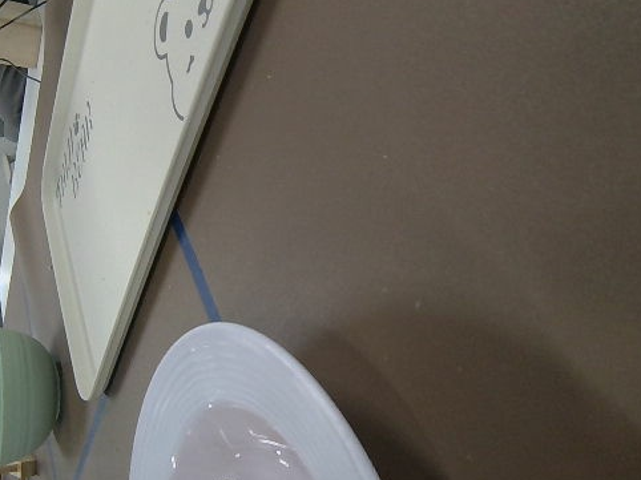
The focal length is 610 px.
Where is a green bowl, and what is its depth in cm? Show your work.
Position in the image: (21, 375)
Opposite edges: (18, 459), (25, 334)
Size in pixels = √((25 − 18)² + (459 − 334)²) = 125 px
Actual size ≈ 11.7 cm
Distance = focal length × actual size ÷ size in pixels = 610 × 11.7 ÷ 125 = 57.1 cm
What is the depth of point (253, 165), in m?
0.273
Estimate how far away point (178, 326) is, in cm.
34.6
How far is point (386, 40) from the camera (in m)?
0.198
